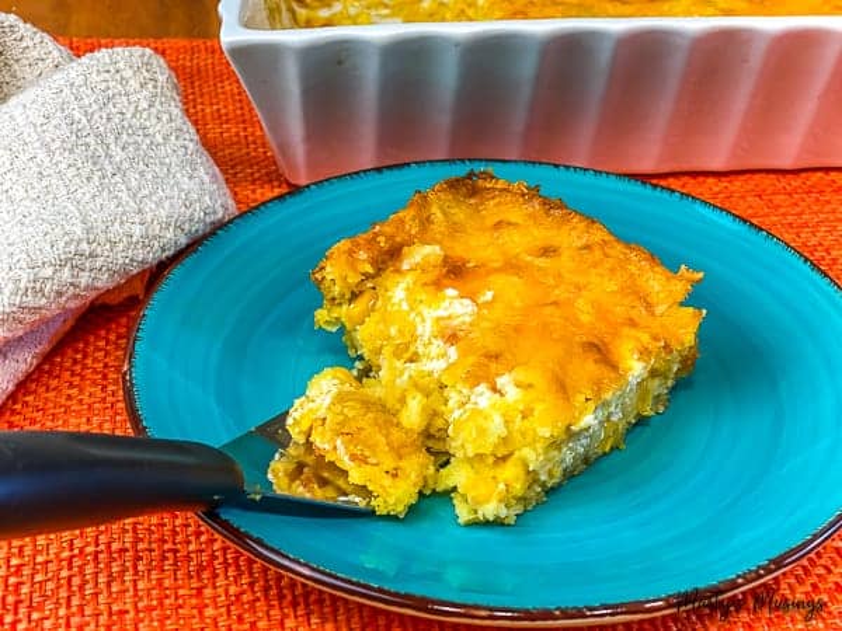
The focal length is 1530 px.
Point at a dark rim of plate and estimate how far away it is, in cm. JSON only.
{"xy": [465, 607], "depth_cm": 41.1}
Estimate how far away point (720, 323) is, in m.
0.55
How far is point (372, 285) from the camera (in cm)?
51.5
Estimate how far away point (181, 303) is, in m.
0.52
